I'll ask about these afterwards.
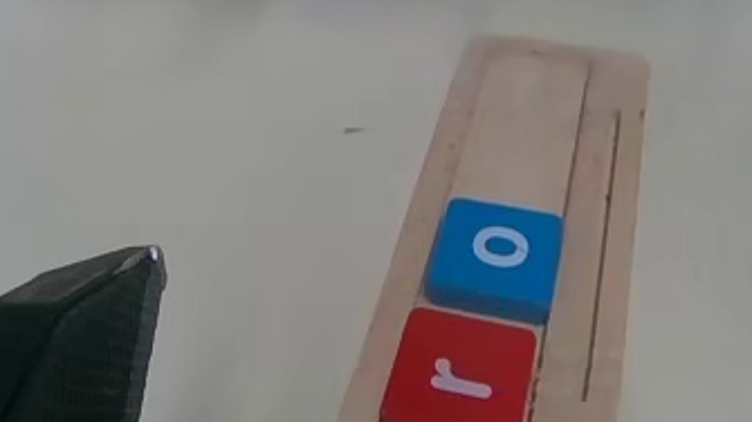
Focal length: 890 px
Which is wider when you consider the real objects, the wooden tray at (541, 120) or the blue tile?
the wooden tray
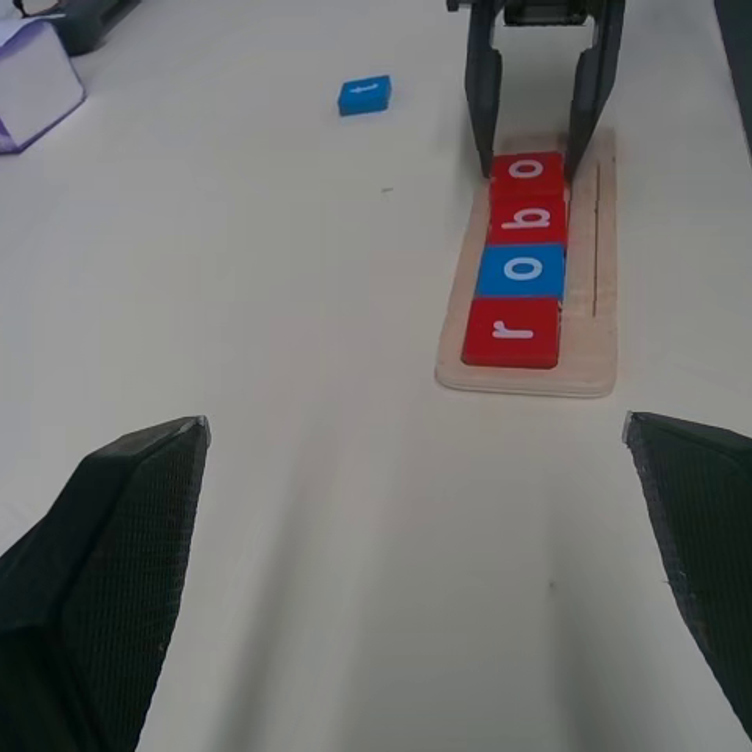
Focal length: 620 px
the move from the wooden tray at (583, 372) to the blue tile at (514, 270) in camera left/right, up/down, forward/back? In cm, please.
left by 1.5 cm, up by 3.7 cm and forward by 2.7 cm
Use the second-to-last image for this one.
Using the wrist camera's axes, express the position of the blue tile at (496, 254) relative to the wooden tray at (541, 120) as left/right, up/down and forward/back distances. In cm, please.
left by 1.8 cm, down by 3.6 cm and back by 4.4 cm
